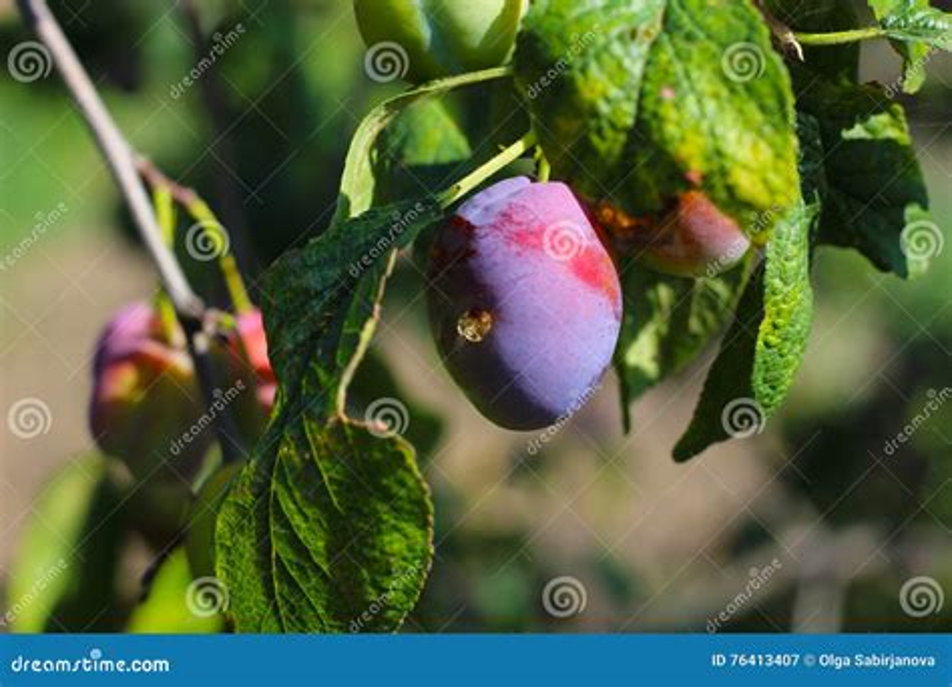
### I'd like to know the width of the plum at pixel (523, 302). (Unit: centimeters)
3.3

